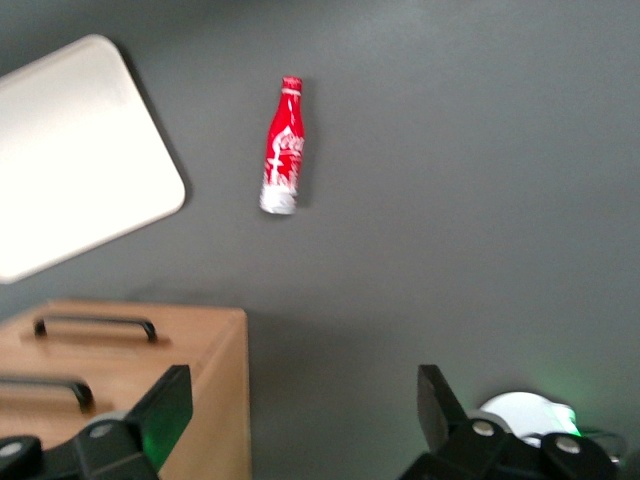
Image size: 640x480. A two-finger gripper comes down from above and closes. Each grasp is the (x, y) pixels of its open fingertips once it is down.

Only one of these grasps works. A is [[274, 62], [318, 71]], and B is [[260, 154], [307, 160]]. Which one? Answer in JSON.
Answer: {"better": "B", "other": "misses"}

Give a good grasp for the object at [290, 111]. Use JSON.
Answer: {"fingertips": [[261, 142], [310, 149]]}

